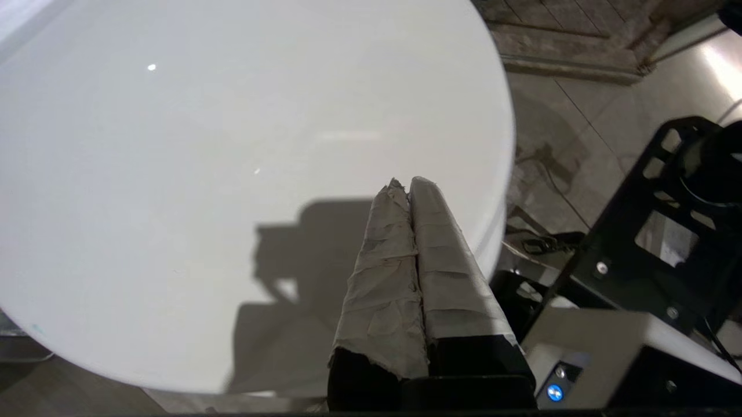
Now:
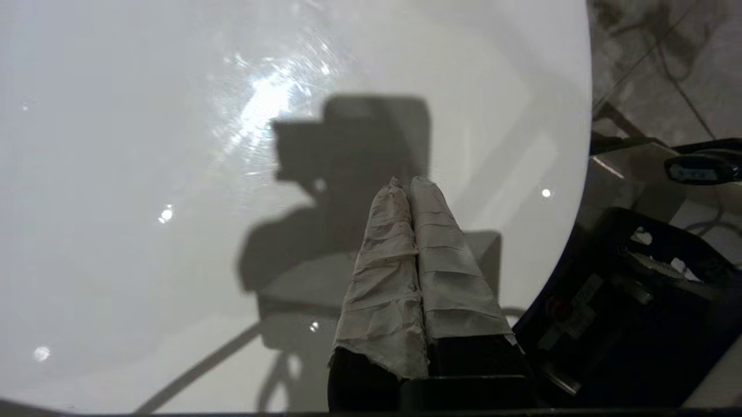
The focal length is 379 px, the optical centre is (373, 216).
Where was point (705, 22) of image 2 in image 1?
[575, 158]
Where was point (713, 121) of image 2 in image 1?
[590, 221]
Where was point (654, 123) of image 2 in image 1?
[551, 220]
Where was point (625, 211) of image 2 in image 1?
[510, 273]
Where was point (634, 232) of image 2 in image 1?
[520, 286]
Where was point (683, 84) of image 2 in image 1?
[567, 196]
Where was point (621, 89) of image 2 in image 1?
[525, 197]
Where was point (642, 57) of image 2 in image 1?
[537, 177]
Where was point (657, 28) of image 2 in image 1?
[545, 160]
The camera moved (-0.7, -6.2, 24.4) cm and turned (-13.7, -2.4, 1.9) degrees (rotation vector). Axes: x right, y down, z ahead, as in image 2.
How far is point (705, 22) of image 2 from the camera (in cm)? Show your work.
Same point in image 1: (575, 158)
Lens distortion: small
Without the rotation = (575, 158) rotated by (13.7, 2.4, -1.9) degrees = (608, 49)
Shift in x = 608 - 705 = -97 px
Pixels from centre = 608 - 373 = 235 px
Depth = (focal length * move right - pixels from centre * move ahead) / shift = (379 * (-0.7) - 235 * 24.4) / (-97) = (-265.3 - 5734) / (-97) = -5999.3 / (-97) = 61.8 cm
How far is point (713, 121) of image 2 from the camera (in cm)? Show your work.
Same point in image 1: (590, 221)
Lens distortion: small
Without the rotation = (590, 221) rotated by (13.7, 2.4, -1.9) degrees = (617, 120)
Shift in x = 617 - 713 = -96 px
Pixels from centre = 617 - 373 = 244 px
Depth = (focal length * move right - pixels from centre * move ahead) / shift = (379 * (-0.7) - 244 * 24.4) / (-96) = (-265.3 - 5953.6) / (-96) = -6218.9 / (-96) = 64.8 cm
